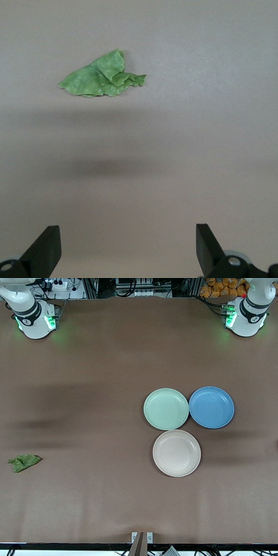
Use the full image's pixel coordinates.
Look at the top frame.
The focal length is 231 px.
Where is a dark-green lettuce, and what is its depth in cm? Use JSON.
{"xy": [101, 80], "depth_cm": 38.5}
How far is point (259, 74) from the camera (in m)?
0.382
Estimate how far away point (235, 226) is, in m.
0.444
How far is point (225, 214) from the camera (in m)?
0.438
